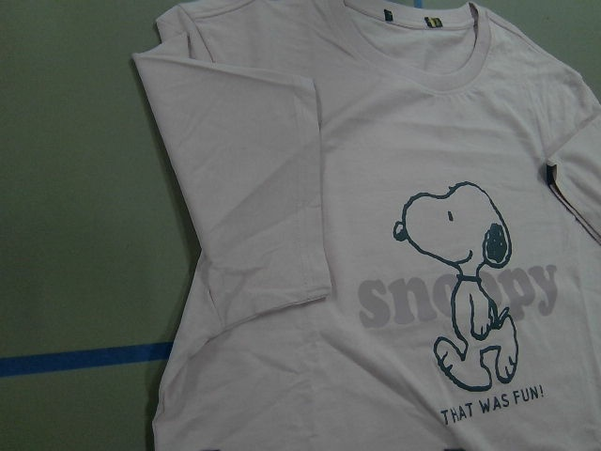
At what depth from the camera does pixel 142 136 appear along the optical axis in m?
0.294

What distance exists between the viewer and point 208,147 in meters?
0.309

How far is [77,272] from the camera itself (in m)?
0.260

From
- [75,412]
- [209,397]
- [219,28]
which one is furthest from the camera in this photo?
[219,28]

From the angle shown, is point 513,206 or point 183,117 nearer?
point 183,117

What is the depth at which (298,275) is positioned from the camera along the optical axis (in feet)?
1.008

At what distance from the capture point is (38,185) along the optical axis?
0.864 ft

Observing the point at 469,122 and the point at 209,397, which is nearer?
the point at 209,397

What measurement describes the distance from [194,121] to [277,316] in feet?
0.486

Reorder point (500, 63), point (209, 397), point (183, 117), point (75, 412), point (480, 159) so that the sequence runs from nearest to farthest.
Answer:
point (75, 412)
point (209, 397)
point (183, 117)
point (480, 159)
point (500, 63)

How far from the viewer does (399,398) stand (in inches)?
12.36

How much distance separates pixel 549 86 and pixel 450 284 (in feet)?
0.884

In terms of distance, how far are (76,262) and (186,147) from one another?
10.3cm

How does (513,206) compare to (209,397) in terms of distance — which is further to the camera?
(513,206)

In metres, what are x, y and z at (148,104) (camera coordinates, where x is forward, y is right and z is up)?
(0.301, -0.105, 0.085)

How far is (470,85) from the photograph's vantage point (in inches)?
16.62

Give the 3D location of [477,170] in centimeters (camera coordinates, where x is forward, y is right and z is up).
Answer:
(39.9, 16.1, 5.3)

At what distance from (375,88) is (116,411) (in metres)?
0.310

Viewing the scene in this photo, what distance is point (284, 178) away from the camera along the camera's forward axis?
325 millimetres

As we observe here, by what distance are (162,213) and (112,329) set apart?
7.8cm

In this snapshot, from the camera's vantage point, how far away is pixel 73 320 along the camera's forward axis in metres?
0.253

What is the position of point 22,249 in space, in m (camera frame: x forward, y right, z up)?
(0.252, -0.161, -0.012)

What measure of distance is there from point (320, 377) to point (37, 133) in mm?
240
